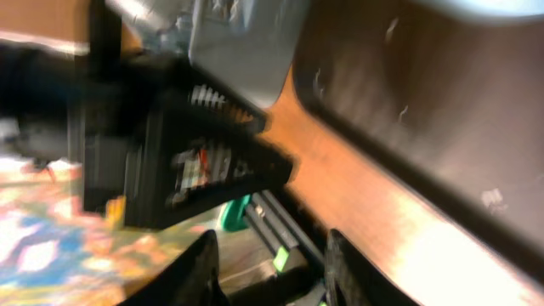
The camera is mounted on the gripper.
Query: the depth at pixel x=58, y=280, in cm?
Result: Somewhere near 110 centimetres.
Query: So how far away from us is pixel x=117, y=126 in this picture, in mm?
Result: 120 millimetres from the camera.
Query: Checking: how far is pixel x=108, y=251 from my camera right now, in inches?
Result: I'd estimate 46 inches.
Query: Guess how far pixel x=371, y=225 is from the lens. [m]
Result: 0.20 metres, roughly.
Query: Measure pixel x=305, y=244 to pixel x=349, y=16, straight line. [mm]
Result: Estimated: 190 millimetres.
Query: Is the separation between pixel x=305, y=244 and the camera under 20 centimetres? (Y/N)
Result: N
